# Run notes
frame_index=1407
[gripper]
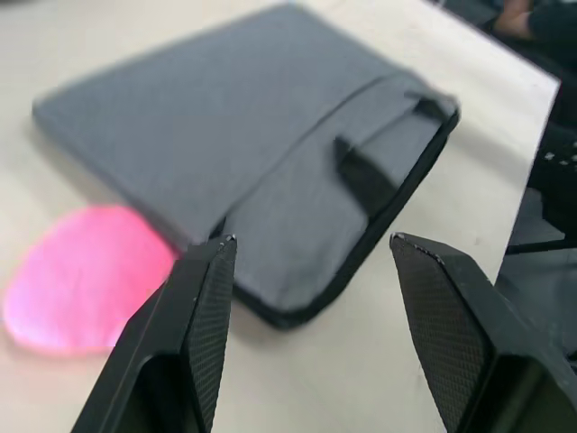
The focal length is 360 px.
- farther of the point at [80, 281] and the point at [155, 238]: The point at [155, 238]
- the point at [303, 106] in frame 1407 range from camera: 33.0 centimeters
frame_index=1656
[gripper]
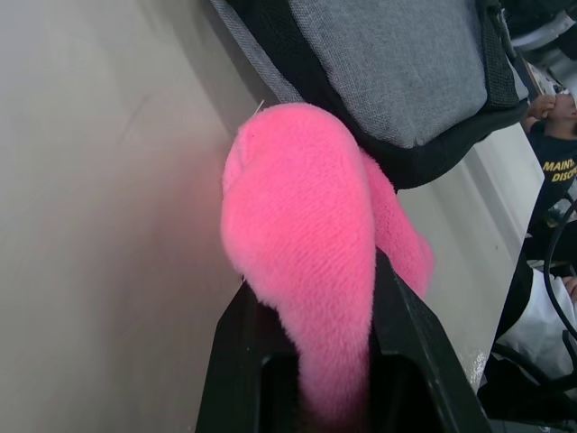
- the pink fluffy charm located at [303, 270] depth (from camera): 5.9 centimeters
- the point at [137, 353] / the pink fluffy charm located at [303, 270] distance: 5.5 centimeters
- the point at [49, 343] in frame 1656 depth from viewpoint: 7.7 centimeters
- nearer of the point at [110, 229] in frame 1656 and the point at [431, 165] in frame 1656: The point at [110, 229] in frame 1656
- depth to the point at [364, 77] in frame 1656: 12.1 centimeters
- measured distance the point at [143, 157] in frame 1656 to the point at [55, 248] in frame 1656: 3.5 centimeters
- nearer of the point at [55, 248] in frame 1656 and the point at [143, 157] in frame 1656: The point at [55, 248] in frame 1656
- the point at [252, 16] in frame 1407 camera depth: 39.7 centimeters
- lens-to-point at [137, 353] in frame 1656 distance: 8.7 centimeters
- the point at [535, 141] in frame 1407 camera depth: 51.7 centimeters
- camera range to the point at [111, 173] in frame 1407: 25.6 centimeters
